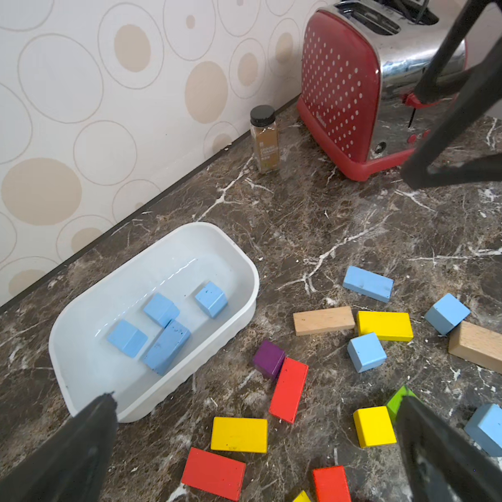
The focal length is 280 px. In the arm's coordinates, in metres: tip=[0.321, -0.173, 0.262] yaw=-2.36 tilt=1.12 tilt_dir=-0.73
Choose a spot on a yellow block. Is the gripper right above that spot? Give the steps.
Yellow block: pixel (239, 434)
Spot straight below the gripper: (289, 455)
Gap right in the picture ≈ -0.052 m
Gap up in the picture ≈ 0.017 m
Picture right, in the arm's axes = (cos(yaw), sin(yaw)) = (cos(-2.36), sin(-2.36)) = (-0.710, -0.704)
Picture up, in the arm's axes = (-sin(yaw), cos(yaw)) = (0.704, -0.710)
Move = gap right × picture right + gap up × picture up = -0.052 × (-0.710, -0.704) + 0.017 × (0.704, -0.710) = (0.049, 0.025) m
Target = tip + move = (0.321, -0.173) + (0.049, 0.025) = (0.370, -0.148) m
Distance to move = √(0.049² + 0.025²) = 0.055 m
Lined up (within 0.02 m)? 0.055 ≥ 0.02, so no
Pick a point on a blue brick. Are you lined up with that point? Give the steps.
Blue brick: pixel (495, 431)
Spot straight below the gripper: (289, 455)
Gap right in the picture ≈ 0.197 m
Gap up in the picture ≈ 0.013 m
Picture right, in the arm's axes = (cos(yaw), sin(yaw)) = (cos(-2.36), sin(-2.36)) = (-0.710, -0.704)
Picture up, in the arm's axes = (-sin(yaw), cos(yaw)) = (0.704, -0.710)
Move = gap right × picture right + gap up × picture up = 0.197 × (-0.710, -0.704) + 0.013 × (0.704, -0.710) = (-0.131, -0.148) m
Target = tip + move = (0.321, -0.173) + (-0.131, -0.148) = (0.190, -0.321) m
Distance to move = √((-0.131)² + (-0.148)²) = 0.198 m
Lined up (within 0.02 m)? 0.198 ≥ 0.02, so no
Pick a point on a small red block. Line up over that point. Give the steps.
Small red block: pixel (214, 473)
Spot straight below the gripper: (289, 455)
Gap right in the picture ≈ -0.077 m
Gap up in the picture ≈ -0.014 m
Picture right, in the arm's axes = (cos(yaw), sin(yaw)) = (cos(-2.36), sin(-2.36)) = (-0.710, -0.704)
Picture up, in the arm's axes = (-sin(yaw), cos(yaw)) = (0.704, -0.710)
Move = gap right × picture right + gap up × picture up = -0.077 × (-0.710, -0.704) + (-0.014) × (0.704, -0.710) = (0.045, 0.064) m
Target = tip + move = (0.321, -0.173) + (0.045, 0.064) = (0.366, -0.109) m
Distance to move = √(0.045² + 0.064²) = 0.078 m
Lined up to begin with (within 0.02 m)? 0.078 ≥ 0.02, so no
